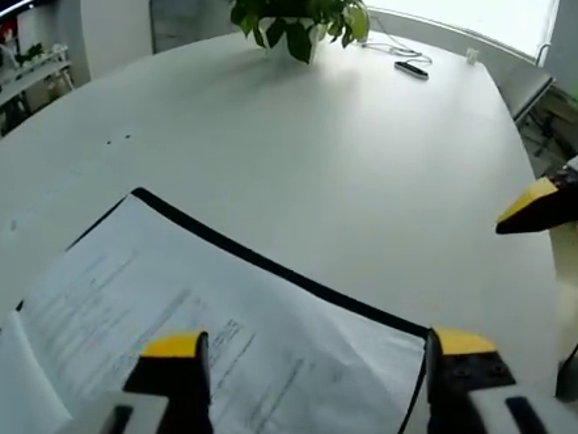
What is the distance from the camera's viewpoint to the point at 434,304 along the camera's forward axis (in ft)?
0.607

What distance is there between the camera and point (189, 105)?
433mm

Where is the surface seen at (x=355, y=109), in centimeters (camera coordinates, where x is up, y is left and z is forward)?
(17.9, -10.9, 42.6)

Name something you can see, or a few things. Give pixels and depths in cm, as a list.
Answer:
- page [198, 300]: 18.2 cm

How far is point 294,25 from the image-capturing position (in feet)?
1.628

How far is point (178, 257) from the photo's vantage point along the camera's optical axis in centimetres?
20.9

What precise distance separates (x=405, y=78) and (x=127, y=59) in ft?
8.566

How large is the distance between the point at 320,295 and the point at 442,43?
2.168 meters

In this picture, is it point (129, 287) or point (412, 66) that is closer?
point (129, 287)

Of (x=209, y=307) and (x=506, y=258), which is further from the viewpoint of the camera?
(x=506, y=258)

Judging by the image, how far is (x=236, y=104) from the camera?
1.419ft

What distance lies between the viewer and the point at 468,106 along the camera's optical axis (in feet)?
1.645

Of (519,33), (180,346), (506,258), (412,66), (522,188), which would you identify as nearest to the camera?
(180,346)

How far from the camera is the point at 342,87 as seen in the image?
0.506m

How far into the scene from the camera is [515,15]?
3.481 feet

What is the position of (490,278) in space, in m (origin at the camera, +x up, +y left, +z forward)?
(-0.058, -0.180, 0.197)

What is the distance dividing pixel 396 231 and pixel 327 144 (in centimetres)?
15.5

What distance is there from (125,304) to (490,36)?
2404 millimetres
